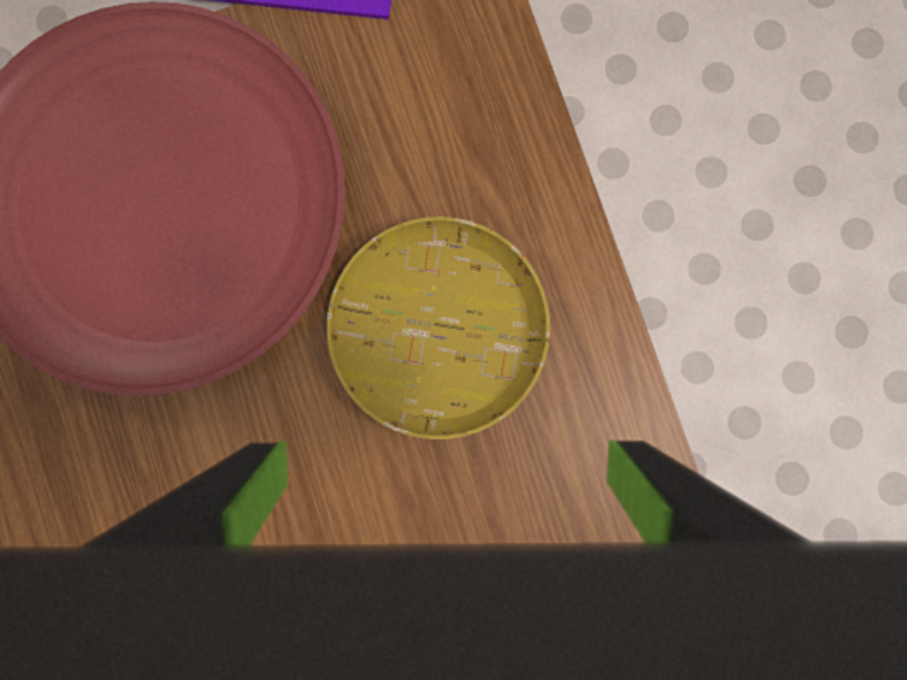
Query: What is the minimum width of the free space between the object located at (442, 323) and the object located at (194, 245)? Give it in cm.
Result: 0.8
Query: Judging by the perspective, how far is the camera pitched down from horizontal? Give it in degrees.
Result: 86
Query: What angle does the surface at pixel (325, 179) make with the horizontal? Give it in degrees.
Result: 26
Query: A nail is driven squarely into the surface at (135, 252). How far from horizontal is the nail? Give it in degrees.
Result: 90
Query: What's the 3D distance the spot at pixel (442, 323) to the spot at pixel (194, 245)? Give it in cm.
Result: 14.6
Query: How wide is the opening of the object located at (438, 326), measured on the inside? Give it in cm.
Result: 11.4
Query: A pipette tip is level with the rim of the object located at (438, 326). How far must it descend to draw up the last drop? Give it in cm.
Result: 1.6
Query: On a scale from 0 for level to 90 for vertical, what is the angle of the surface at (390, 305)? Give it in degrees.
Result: 0
